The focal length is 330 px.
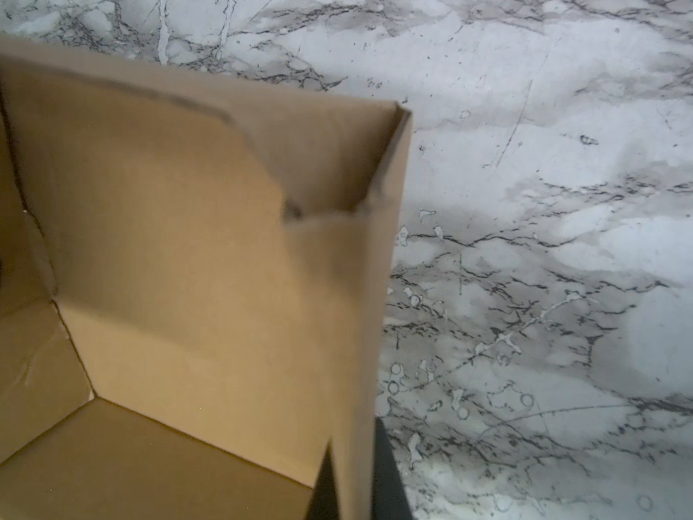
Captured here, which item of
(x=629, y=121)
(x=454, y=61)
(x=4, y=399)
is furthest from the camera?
(x=454, y=61)

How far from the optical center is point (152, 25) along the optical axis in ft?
0.820

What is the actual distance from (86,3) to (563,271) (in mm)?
388

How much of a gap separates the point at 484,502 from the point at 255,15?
0.984 ft

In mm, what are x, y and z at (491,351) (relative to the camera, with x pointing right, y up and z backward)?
(69, -40, -156)

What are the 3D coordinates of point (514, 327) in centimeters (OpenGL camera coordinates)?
(8.0, -3.0, -15.6)

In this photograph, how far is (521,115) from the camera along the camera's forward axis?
0.177 metres

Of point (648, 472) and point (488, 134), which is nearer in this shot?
point (648, 472)

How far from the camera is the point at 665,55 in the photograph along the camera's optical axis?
167 millimetres

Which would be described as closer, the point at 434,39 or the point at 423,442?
the point at 423,442

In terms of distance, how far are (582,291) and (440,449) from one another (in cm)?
9.6

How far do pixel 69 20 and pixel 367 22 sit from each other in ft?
0.800

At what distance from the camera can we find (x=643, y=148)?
0.526ft

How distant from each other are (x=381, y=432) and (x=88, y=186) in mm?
117

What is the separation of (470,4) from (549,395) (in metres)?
0.213

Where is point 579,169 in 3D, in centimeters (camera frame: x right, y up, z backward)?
(12.0, 4.4, -16.5)

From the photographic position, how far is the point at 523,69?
182mm

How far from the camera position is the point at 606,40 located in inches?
6.93

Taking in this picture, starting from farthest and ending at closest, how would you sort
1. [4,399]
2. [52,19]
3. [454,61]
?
[52,19]
[454,61]
[4,399]

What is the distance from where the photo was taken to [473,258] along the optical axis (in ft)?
0.546

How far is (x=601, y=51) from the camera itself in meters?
0.175

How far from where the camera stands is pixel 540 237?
162 millimetres
